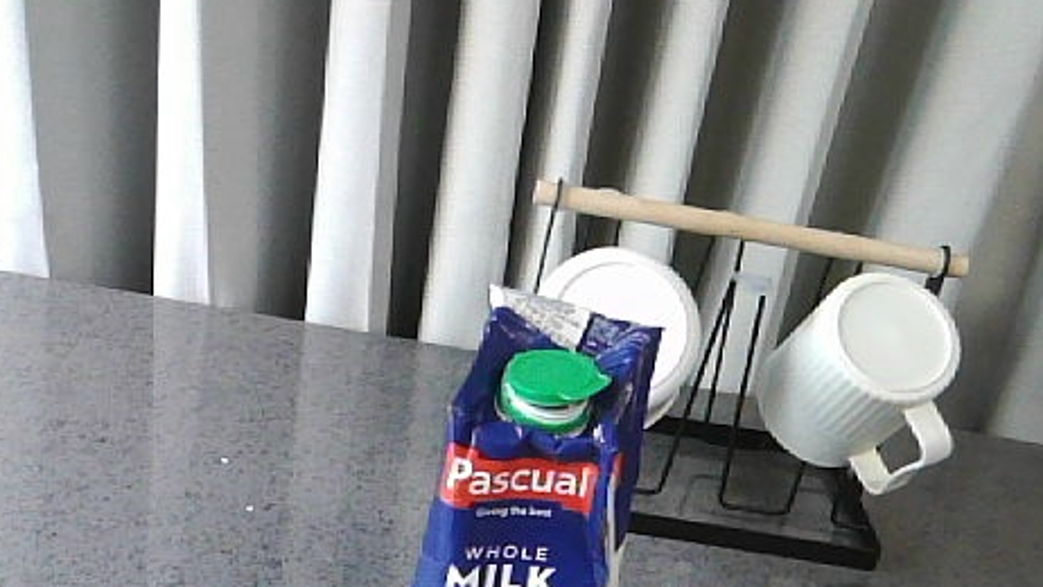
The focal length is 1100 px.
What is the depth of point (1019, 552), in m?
0.708
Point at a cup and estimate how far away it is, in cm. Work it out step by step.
Location: (861, 371)
Edge pixels: (804, 459), (947, 315)
Size in pixels = √((947 - 804)² + (459 - 315)²) = 203 px
True size ≈ 11.5 cm
Depth = focal length × true size / size in pixels = 1100 × 11.5 / 203 = 62.3 cm
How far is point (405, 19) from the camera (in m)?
0.717
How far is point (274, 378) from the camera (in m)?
0.722
